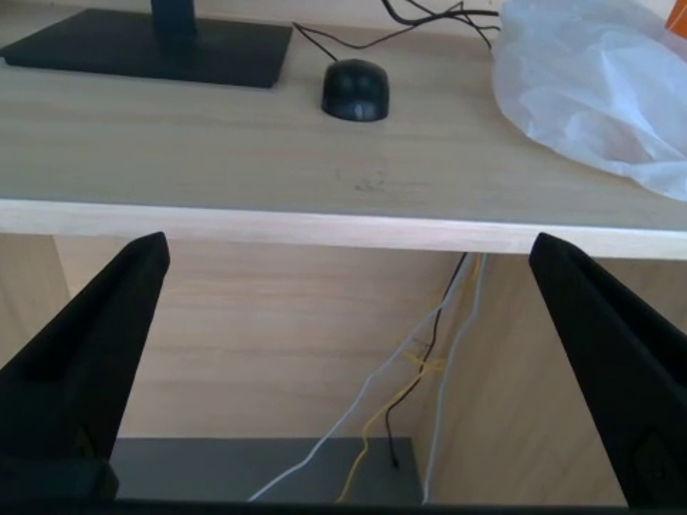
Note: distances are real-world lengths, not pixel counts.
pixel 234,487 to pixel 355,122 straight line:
92 centimetres
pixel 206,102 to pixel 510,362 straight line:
58 centimetres
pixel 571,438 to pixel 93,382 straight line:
63 centimetres
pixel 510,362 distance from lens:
70 centimetres
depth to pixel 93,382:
8 centimetres
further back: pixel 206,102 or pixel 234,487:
pixel 234,487
